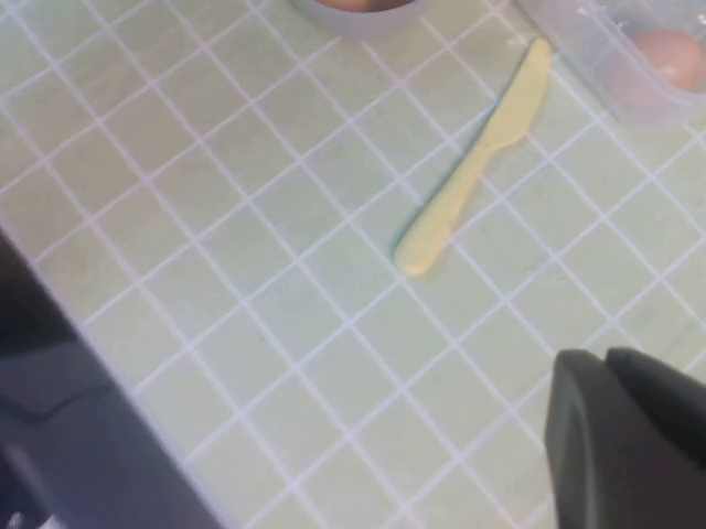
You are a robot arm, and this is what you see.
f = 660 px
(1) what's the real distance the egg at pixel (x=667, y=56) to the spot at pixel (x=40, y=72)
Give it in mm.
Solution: Approximately 373 mm
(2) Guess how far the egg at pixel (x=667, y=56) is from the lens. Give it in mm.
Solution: Approximately 378 mm
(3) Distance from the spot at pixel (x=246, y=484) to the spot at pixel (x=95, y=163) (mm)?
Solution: Approximately 211 mm
